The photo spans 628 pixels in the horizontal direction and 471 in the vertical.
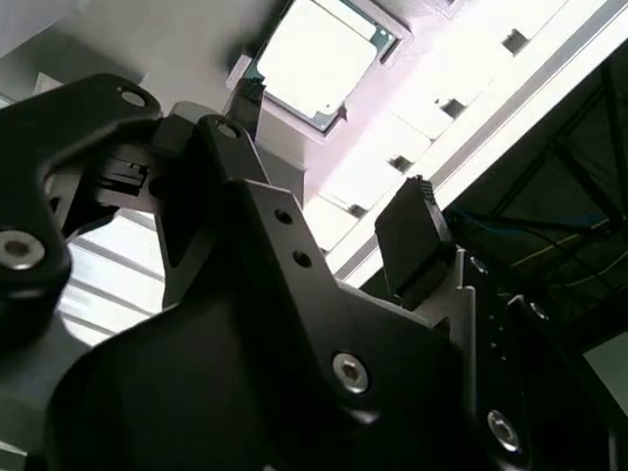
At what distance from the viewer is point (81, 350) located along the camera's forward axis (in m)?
0.066

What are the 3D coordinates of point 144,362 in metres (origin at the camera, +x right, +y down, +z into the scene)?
(-0.023, 0.017, 0.062)

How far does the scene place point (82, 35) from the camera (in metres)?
0.208

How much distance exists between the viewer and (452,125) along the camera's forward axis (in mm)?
248

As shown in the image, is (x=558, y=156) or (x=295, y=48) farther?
(x=558, y=156)

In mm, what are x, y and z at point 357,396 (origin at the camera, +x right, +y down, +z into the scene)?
(6, 23, 66)

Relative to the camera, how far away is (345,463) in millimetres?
65

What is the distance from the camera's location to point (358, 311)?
92mm

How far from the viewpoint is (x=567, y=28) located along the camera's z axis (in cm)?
21.7

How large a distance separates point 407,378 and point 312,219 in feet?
0.676

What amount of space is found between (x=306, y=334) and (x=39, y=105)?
0.067 meters

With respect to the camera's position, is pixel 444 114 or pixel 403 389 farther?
pixel 444 114

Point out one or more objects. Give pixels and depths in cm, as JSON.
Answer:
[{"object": "cpu", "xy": [312, 58], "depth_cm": 20.4}]

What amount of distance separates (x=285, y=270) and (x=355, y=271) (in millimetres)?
237

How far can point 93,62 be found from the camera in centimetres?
21.5

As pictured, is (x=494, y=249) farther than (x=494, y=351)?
Yes

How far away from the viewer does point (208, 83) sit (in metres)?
0.224

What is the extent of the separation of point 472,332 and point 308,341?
0.043 meters
